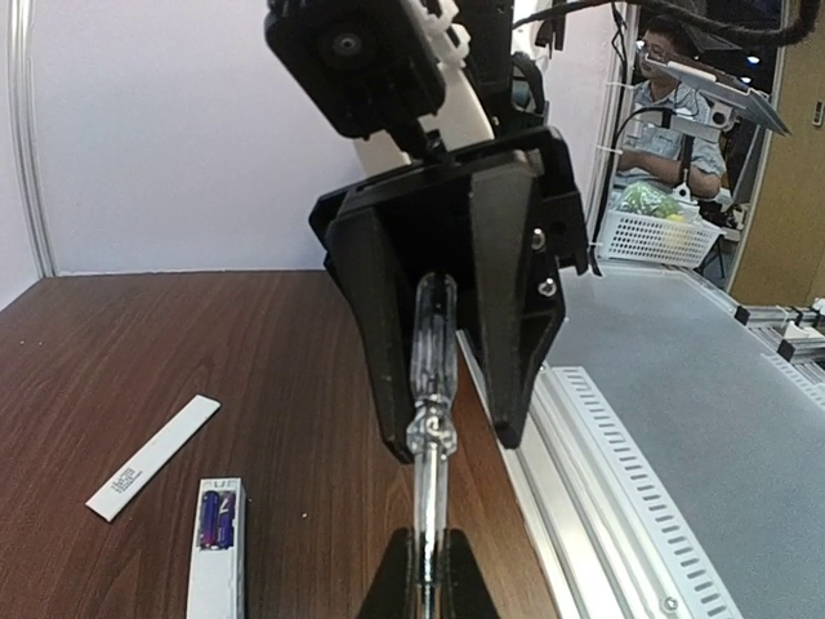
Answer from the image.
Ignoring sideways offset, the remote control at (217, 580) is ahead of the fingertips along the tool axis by 2.2 inches.
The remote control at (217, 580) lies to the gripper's left.
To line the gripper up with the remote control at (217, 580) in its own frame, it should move 4.7 inches left and 5.0 inches down.
